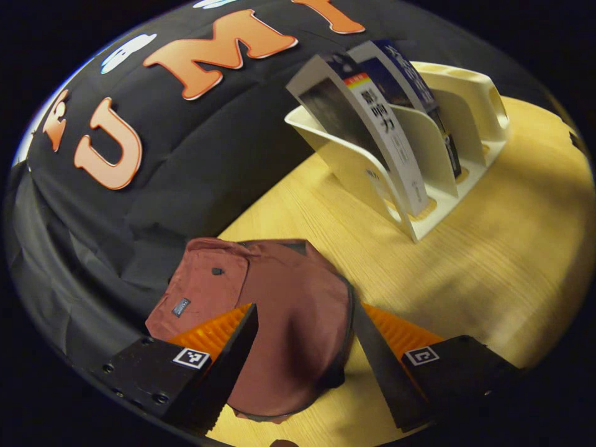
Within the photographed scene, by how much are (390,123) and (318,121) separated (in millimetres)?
153

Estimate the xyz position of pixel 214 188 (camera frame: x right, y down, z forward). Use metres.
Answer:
(-0.251, -0.121, 0.552)

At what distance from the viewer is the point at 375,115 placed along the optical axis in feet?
0.502

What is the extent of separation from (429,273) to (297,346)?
0.583ft

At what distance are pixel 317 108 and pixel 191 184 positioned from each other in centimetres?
44.6

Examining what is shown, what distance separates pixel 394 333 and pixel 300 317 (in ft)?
0.437

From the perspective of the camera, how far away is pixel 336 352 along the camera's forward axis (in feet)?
0.507

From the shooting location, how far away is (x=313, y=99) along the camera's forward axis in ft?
0.706

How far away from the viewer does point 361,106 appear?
0.486 ft

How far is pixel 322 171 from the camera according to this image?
49.1 centimetres

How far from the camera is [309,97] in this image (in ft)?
0.724

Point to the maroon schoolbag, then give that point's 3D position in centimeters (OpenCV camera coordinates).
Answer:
[275,310], at (-2.8, 12.4, 22.6)

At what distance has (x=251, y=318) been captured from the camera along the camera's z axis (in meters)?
0.127

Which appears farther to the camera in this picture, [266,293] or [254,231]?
[254,231]

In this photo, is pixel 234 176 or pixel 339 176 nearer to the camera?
pixel 339 176

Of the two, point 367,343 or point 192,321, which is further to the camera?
point 192,321

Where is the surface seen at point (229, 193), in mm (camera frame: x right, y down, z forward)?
(-212, -106, 581)

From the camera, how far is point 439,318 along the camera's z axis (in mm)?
146
